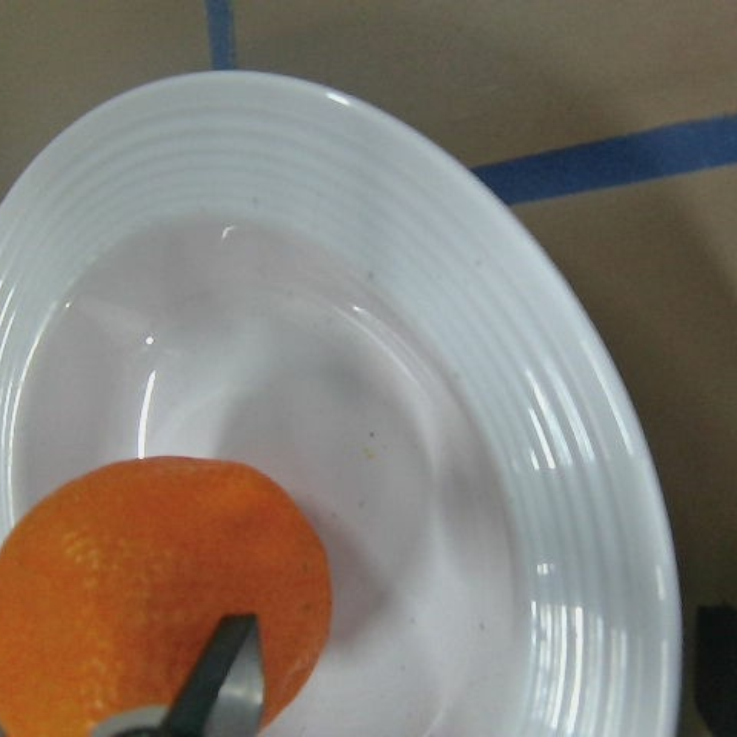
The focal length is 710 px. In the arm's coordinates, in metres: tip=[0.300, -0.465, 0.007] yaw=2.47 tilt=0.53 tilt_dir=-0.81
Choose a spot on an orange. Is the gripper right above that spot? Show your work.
Orange: pixel (112, 584)
Spot straight below the gripper: (473, 625)
Offset right in the image ~ -0.050 m
Offset up in the image ~ 0.018 m
Image right, in the arm's axes = (cos(yaw), sin(yaw)) = (cos(2.47), sin(2.47)) = (-0.783, 0.622)
Image up, in the arm's axes = (-sin(yaw), cos(yaw)) = (-0.622, -0.783)
Move = offset right * image right + offset up * image up = -0.050 * (-0.783, 0.622) + 0.018 * (-0.622, -0.783) = (0.028, -0.045) m
Target = tip + move = (0.300, -0.465) + (0.028, -0.045) = (0.328, -0.510) m
Distance to move = sqrt(0.028**2 + (-0.045)**2) = 0.053 m
Lined up (within 0.02 m)? 0.053 >= 0.02, so no
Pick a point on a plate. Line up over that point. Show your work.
Plate: pixel (241, 269)
Spot straight below the gripper: (473, 625)
Offset right in the image ~ -0.053 m
Offset up in the image ~ 0.082 m
Image right, in the arm's axes = (cos(yaw), sin(yaw)) = (cos(2.47), sin(2.47)) = (-0.783, 0.622)
Image up, in the arm's axes = (-sin(yaw), cos(yaw)) = (-0.622, -0.783)
Move = offset right * image right + offset up * image up = -0.053 * (-0.783, 0.622) + 0.082 * (-0.622, -0.783) = (-0.010, -0.097) m
Target = tip + move = (0.300, -0.465) + (-0.010, -0.097) = (0.290, -0.562) m
Distance to move = sqrt((-0.010)**2 + (-0.097)**2) = 0.098 m
Lined up before the move (within 0.02 m)? 0.098 >= 0.02, so no
